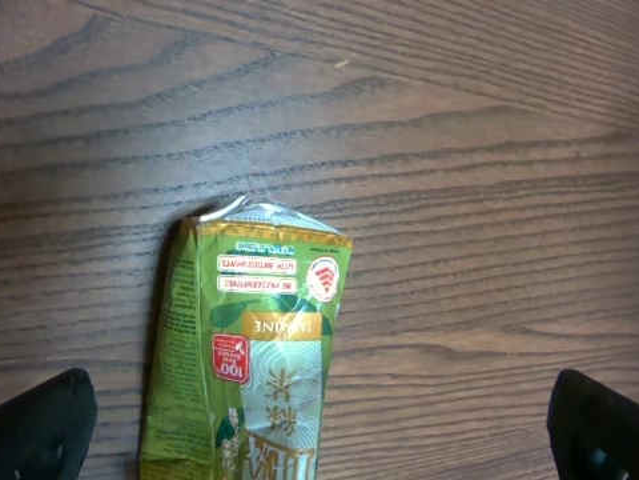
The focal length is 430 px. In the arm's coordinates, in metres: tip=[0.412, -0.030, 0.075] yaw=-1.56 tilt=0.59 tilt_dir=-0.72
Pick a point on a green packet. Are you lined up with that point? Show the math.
Green packet: at (257, 267)
Spot straight below the gripper: (259, 349)
Error right in the image: about -0.001 m
Error up in the image: about 0.025 m
Image right, in the arm's axes = (cos(yaw), sin(yaw)) = (cos(-1.56), sin(-1.56)) = (0.011, -1.000)
Image up, in the arm's axes = (-sin(yaw), cos(yaw)) = (1.000, 0.011)
Move = error right * image right + error up * image up = -0.001 * (0.011, -1.000) + 0.025 * (1.000, 0.011) = (0.025, 0.001) m
New position = tip + move = (0.412, -0.030) + (0.025, 0.001) = (0.437, -0.029) m
Distance to move = sqrt(0.025^2 + 0.001^2) = 0.025 m
Lined up (within 0.02 m)? 0.025 >= 0.02, so no
